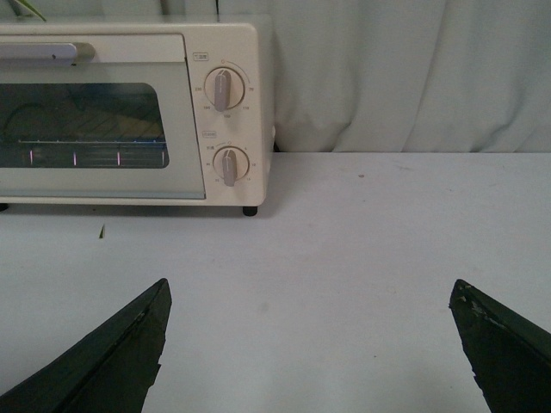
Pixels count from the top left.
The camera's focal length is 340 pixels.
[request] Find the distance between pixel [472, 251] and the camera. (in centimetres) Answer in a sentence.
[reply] Looking through the camera, pixel [472, 251] is about 36.0 centimetres away.
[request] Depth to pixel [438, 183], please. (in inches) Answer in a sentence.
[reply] The distance from the camera to pixel [438, 183] is 19.2 inches.
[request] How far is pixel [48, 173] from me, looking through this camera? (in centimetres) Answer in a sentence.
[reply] Pixel [48, 173] appears at a camera distance of 36.9 centimetres.
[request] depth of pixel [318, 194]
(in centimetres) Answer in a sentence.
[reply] The distance from the camera to pixel [318, 194] is 46.1 centimetres.
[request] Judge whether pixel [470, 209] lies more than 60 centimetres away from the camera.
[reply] No
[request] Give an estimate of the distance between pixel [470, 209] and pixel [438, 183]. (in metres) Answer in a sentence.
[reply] The estimated distance from pixel [438, 183] to pixel [470, 209] is 0.069 metres.
